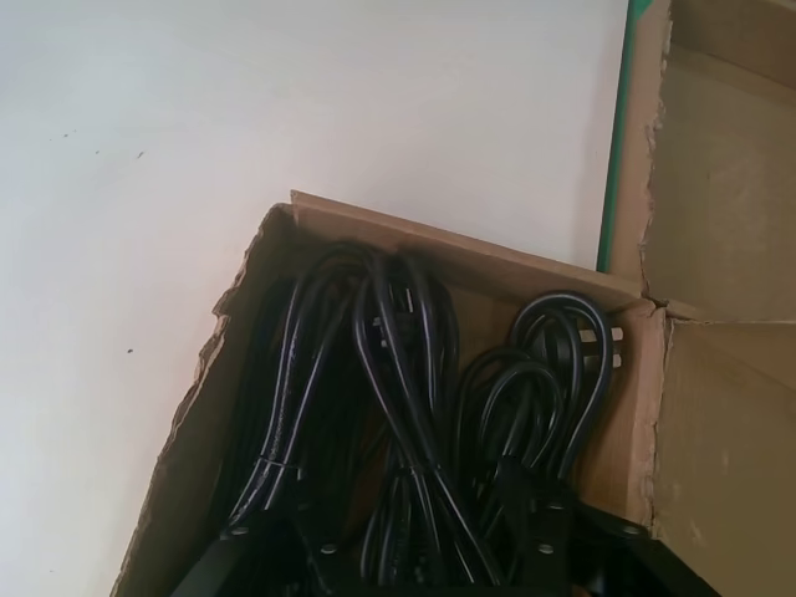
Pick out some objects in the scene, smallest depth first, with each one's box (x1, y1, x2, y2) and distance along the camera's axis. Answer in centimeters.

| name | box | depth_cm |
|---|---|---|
| brown cardboard box | [114, 193, 664, 597] | 25.8 |
| brown cardboard box | [611, 0, 796, 597] | 32.6 |

